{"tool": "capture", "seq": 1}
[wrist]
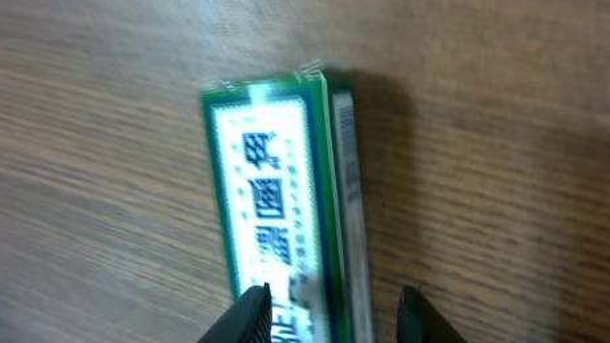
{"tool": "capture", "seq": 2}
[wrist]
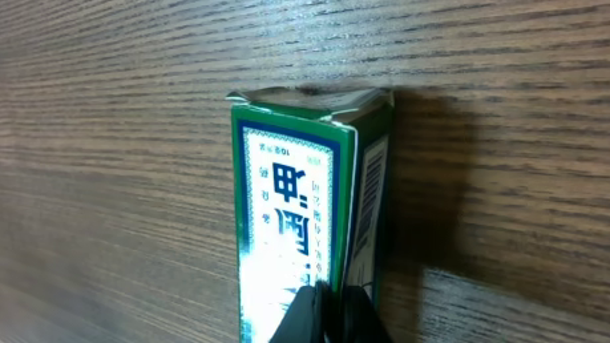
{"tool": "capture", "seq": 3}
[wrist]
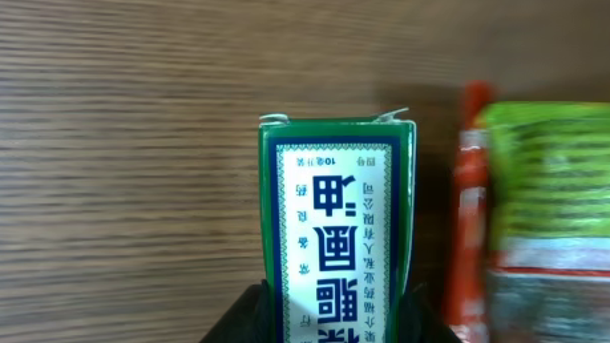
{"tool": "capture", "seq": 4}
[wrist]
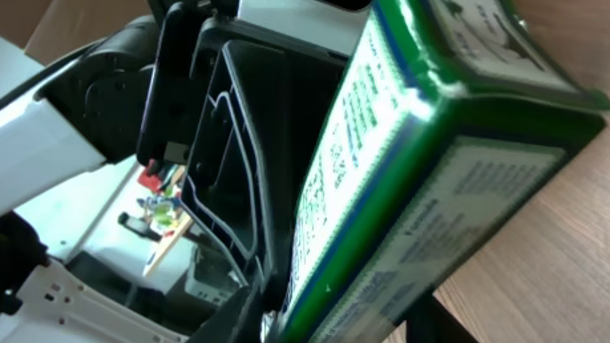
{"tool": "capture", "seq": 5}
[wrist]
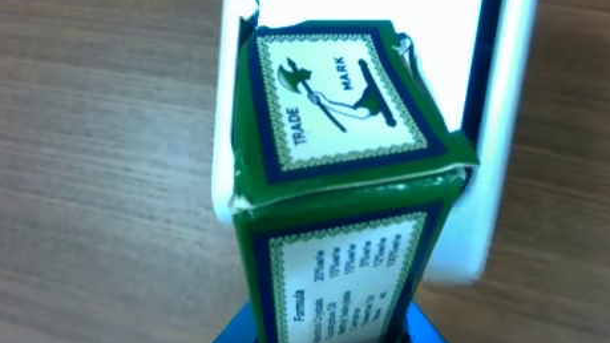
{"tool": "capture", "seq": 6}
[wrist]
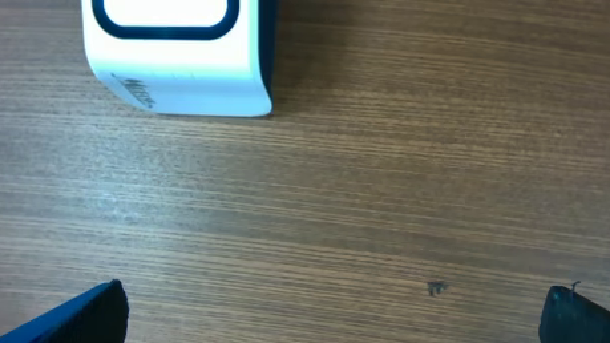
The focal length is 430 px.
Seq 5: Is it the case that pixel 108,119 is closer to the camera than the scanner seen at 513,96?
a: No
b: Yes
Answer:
a
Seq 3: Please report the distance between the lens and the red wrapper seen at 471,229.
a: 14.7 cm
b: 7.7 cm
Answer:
a
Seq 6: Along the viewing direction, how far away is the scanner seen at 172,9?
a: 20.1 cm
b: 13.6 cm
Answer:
a
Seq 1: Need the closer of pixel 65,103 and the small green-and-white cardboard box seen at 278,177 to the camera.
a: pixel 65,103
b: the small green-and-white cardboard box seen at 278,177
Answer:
b
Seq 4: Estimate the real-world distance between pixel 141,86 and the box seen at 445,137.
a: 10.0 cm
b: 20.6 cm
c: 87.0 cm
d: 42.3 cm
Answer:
b
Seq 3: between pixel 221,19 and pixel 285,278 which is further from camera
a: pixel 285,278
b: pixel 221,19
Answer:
b
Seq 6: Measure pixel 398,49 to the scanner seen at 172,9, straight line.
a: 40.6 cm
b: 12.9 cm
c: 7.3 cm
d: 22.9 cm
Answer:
b
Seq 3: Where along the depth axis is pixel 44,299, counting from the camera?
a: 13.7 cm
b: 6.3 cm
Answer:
a
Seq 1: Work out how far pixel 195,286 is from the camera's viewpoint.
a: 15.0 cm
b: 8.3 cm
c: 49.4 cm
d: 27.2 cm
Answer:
a
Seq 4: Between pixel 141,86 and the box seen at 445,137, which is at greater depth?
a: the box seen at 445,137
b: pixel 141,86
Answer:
b
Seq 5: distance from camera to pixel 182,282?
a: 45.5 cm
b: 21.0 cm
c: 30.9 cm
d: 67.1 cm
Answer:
b
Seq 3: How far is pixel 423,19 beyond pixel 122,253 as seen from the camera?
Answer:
2.4 cm
